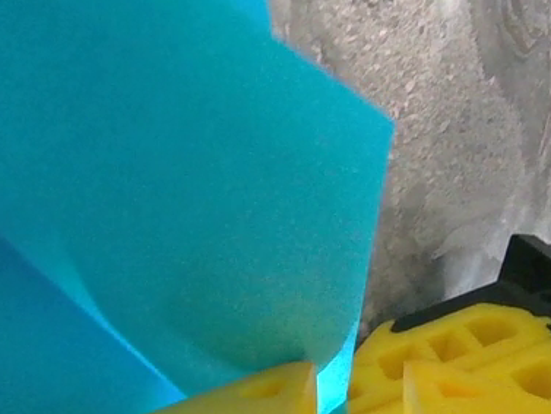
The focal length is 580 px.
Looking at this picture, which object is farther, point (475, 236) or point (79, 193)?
point (475, 236)

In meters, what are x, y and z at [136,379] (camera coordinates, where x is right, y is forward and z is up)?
(-0.022, 0.096, -0.027)

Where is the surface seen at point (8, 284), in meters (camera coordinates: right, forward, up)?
(-0.034, 0.079, -0.010)

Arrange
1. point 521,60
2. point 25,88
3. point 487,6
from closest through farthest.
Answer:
point 25,88 < point 487,6 < point 521,60

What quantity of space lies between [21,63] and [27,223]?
2.0cm

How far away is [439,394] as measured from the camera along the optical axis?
0.248 ft

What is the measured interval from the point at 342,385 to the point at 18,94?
80 mm

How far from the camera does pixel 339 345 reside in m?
0.104

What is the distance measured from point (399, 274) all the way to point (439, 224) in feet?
0.072

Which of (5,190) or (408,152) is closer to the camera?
(5,190)

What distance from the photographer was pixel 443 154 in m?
0.156

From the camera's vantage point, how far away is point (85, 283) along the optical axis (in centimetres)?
8.5

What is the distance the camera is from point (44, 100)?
73 mm

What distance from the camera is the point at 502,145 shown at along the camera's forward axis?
0.607 ft

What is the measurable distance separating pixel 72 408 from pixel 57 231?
28 mm

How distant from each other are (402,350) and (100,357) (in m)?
0.076

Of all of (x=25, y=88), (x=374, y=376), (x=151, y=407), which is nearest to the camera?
(x=25, y=88)

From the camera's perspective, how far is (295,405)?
0.074 meters

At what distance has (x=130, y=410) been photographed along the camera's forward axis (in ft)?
0.317

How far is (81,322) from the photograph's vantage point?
0.287 ft

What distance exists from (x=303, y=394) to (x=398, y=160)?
0.076 m

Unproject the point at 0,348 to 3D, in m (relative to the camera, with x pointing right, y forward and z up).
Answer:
(-0.036, 0.080, -0.018)

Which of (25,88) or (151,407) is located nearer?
(25,88)
